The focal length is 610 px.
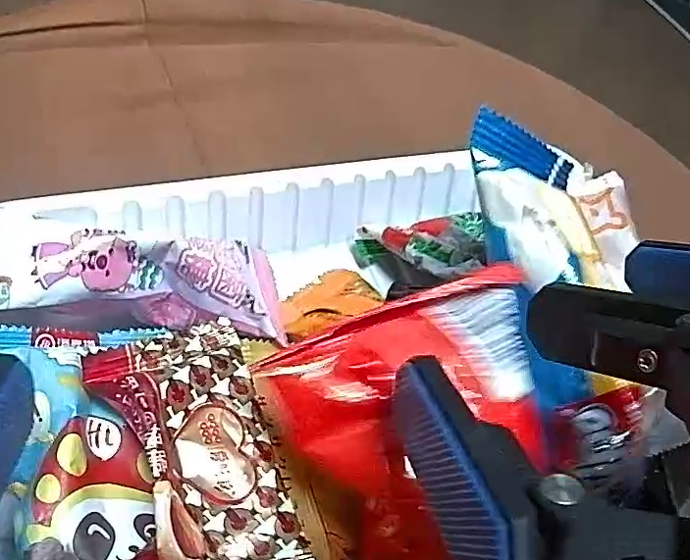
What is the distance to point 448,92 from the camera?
349 millimetres

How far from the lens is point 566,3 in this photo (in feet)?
6.76

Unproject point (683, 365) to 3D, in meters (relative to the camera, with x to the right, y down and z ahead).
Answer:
(0.085, 0.023, 0.134)

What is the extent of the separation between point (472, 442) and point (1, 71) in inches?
11.21

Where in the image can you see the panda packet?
(92, 521)

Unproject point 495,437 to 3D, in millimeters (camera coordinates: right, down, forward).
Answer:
(27, 27, 102)

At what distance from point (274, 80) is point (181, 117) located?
61 mm

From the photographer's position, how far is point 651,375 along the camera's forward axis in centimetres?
14.1

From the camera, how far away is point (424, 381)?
0.12 metres

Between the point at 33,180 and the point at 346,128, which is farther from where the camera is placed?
the point at 346,128

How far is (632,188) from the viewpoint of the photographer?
1.137 feet

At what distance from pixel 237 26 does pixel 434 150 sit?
0.13 metres

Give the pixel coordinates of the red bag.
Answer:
(387,462)

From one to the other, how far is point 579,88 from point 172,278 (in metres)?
1.74

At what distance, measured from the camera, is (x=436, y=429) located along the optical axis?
10.9cm

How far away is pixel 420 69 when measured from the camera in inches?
14.06

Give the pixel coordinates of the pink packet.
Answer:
[97,271]

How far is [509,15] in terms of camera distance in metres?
1.81

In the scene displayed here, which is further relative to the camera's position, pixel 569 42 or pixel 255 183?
pixel 569 42

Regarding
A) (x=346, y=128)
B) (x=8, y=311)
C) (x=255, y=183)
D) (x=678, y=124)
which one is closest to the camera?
(x=8, y=311)
